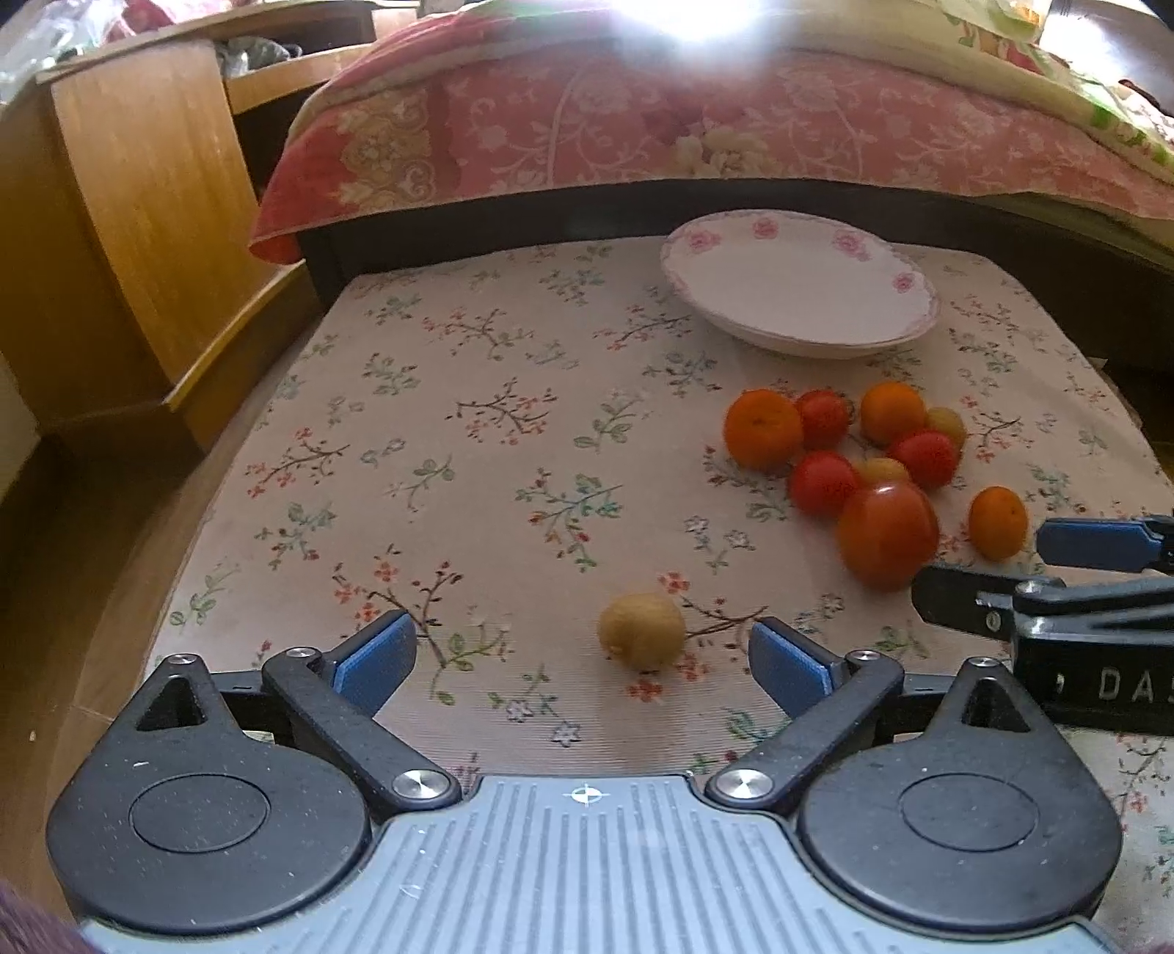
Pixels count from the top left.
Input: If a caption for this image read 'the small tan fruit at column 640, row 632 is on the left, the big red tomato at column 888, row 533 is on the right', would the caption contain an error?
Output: no
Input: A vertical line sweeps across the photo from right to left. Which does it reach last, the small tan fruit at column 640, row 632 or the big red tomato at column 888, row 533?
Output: the small tan fruit
